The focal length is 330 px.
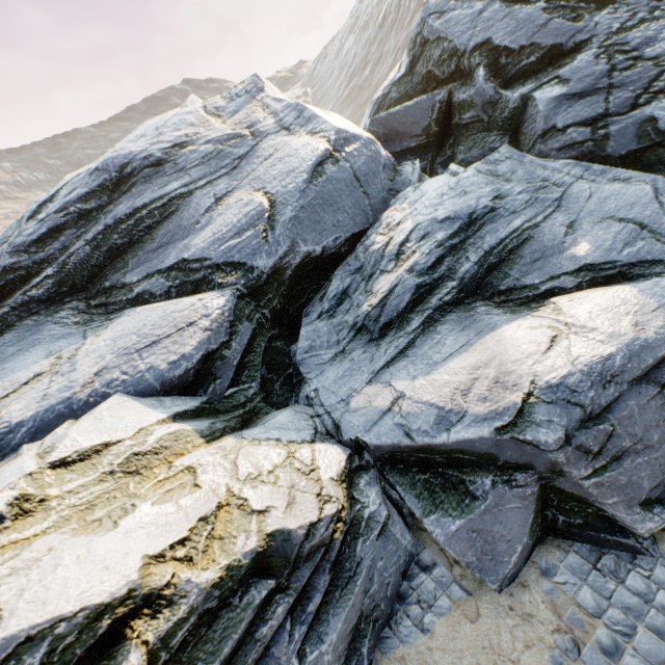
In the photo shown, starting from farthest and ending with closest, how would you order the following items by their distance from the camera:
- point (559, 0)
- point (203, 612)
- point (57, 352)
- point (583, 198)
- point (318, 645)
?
point (559, 0), point (57, 352), point (583, 198), point (318, 645), point (203, 612)

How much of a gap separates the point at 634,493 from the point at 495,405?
1738 millimetres

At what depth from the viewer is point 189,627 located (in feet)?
9.53

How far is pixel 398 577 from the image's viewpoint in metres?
4.36

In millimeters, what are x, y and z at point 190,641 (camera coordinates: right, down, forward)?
(-1253, 2731, 2938)

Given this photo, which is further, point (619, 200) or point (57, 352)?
point (57, 352)

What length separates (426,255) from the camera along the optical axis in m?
5.85

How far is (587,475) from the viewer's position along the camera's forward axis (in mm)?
3541

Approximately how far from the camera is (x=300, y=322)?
7.72 m

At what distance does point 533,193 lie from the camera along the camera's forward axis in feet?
19.3

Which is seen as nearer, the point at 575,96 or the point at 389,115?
the point at 575,96

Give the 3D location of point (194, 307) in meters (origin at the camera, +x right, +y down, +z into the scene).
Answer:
(-2.38, -0.44, 5.75)

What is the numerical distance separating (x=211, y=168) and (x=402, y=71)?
886 centimetres

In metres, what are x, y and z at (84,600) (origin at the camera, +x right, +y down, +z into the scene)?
(-1.85, 2.00, 2.49)

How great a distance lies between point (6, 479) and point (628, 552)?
688 cm

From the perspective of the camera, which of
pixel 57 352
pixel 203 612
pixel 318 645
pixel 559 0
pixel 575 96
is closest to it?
pixel 203 612

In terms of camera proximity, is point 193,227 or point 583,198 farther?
point 193,227

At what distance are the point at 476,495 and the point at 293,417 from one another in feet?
9.23

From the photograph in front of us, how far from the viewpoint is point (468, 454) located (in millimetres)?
3893

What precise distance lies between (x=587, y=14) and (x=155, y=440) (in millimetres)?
13109

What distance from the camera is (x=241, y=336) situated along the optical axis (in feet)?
19.3

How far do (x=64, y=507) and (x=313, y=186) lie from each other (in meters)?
6.58

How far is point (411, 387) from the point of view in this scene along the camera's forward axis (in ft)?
15.4
